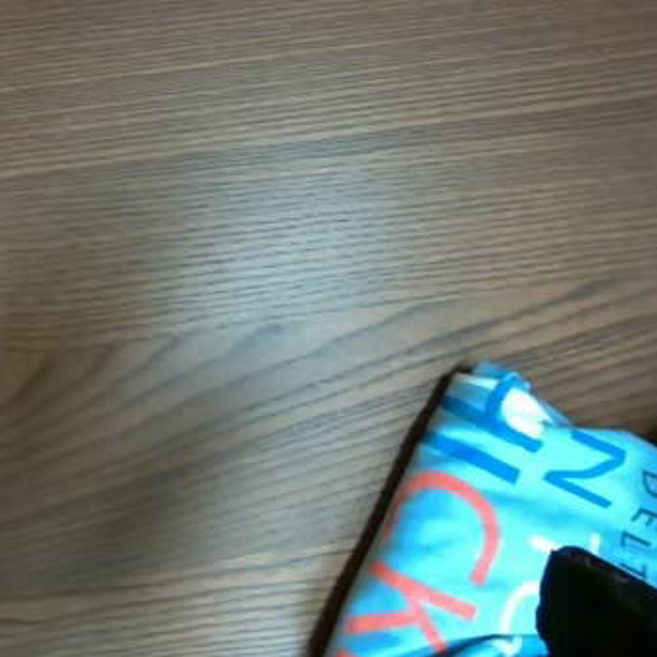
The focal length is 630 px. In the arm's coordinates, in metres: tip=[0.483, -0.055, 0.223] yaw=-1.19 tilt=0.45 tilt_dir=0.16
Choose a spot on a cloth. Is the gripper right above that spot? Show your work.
Cloth: pixel (525, 484)
Where the gripper would land: (198, 407)
Gap right in the image ≈ 0.154 m
Gap up in the image ≈ -0.033 m
Image right, in the arm's axes = (cos(yaw), sin(yaw)) = (cos(-1.19), sin(-1.19)) = (0.372, -0.928)
Image up, in the arm's axes = (-sin(yaw), cos(yaw)) = (0.928, 0.372)
Move = gap right * image right + gap up * image up = 0.154 * (0.372, -0.928) + (-0.033) * (0.928, 0.372) = (0.027, -0.155) m
Target = tip + move = (0.483, -0.055) + (0.027, -0.155) = (0.510, -0.210) m
Length of the move = sqrt(0.027^2 + (-0.155)^2) = 0.157 m
Lined up (within 0.02 m)? 0.157 >= 0.02, so no
